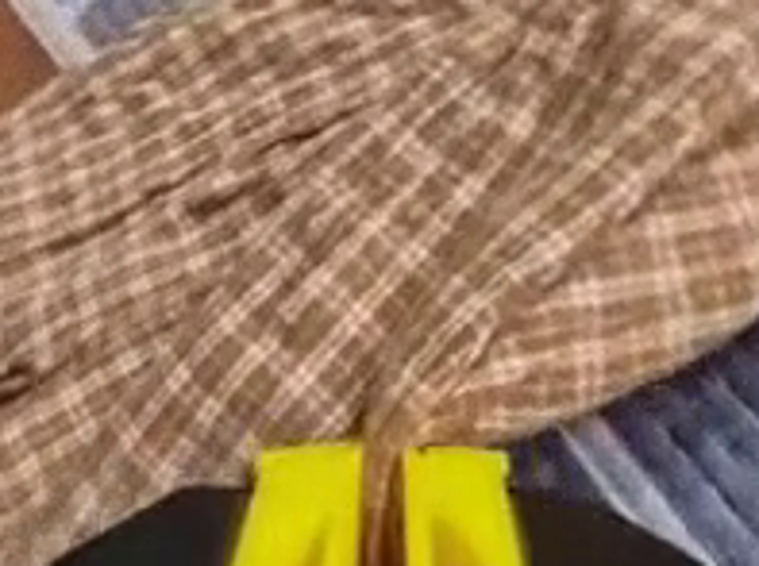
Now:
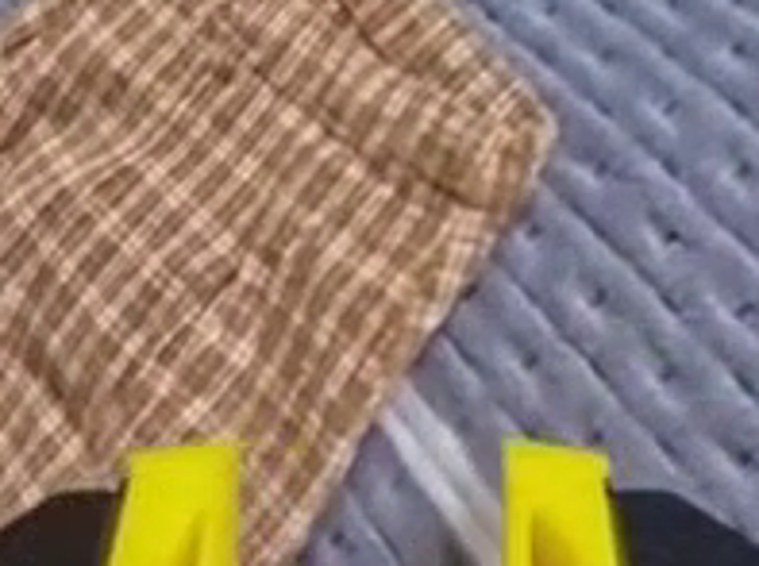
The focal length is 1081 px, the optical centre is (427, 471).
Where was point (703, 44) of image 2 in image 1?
out of view
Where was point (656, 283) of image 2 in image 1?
out of view
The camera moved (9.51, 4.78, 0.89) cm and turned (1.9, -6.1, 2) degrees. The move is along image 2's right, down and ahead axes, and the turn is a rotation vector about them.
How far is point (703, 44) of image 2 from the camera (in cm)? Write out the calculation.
In image 1: out of view, so can't triangulate
Estimated depth ≈ 19.4 cm
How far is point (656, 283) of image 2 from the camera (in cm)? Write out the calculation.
In image 1: out of view, so can't triangulate
Estimated depth ≈ 18.9 cm
